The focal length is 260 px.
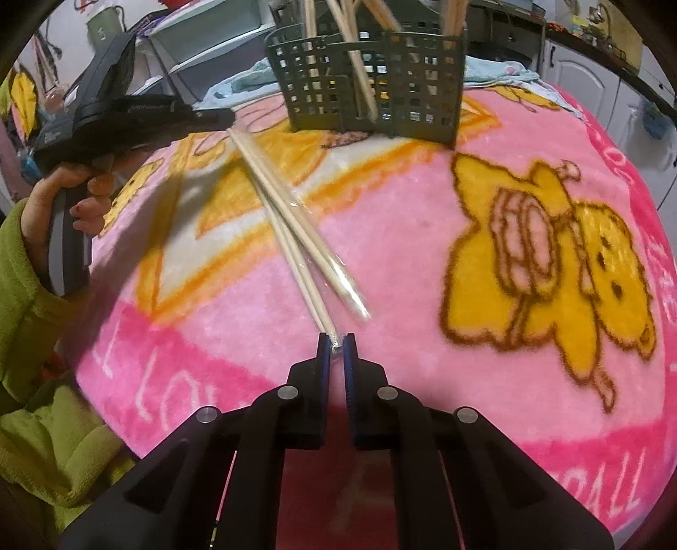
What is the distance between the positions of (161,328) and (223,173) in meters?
0.166

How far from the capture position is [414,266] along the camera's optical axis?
14.5 centimetres

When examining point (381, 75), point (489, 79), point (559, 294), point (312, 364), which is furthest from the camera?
point (489, 79)

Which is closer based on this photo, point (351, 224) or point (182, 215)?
point (351, 224)

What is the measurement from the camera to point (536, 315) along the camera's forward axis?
0.378 ft

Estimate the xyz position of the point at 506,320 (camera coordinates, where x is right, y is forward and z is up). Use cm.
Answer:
(9.3, 11.8, -2.3)

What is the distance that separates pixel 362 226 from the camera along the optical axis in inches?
6.55

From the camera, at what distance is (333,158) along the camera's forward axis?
21.1 cm

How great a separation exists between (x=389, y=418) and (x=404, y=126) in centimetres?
23.1

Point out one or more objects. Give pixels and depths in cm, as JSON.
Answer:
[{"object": "pink blanket", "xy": [423, 236], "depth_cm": 15.4}]

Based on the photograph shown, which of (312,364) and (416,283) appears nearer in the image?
(312,364)

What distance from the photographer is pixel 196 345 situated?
143 mm

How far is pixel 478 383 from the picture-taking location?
106 mm

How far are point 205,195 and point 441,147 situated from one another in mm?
226

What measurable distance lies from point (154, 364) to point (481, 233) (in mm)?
236

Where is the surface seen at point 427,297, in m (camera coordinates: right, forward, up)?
(0.049, 0.134, -0.011)

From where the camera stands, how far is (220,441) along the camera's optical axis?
0.185ft

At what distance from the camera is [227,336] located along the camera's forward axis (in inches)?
5.61
